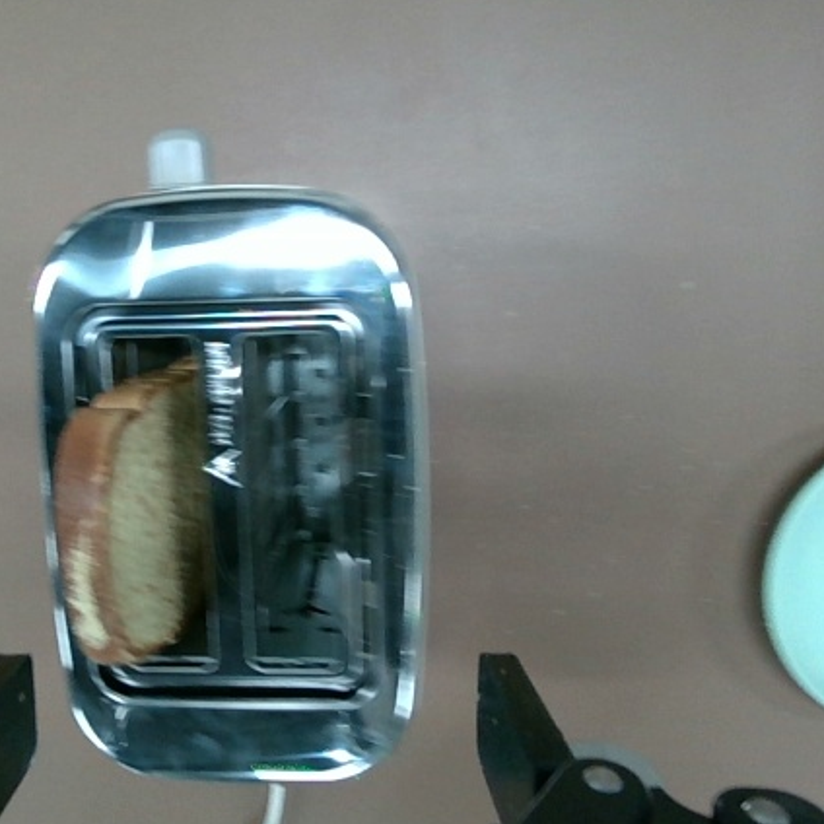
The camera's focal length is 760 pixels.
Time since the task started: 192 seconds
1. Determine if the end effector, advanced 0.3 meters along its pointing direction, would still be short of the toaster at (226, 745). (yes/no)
no
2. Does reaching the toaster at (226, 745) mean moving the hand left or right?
left
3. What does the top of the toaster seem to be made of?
Shiny metal
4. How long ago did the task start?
192 seconds ago
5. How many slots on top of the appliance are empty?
One slot is empty.
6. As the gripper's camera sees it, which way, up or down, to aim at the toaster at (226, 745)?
down
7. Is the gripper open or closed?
The gripper is open.
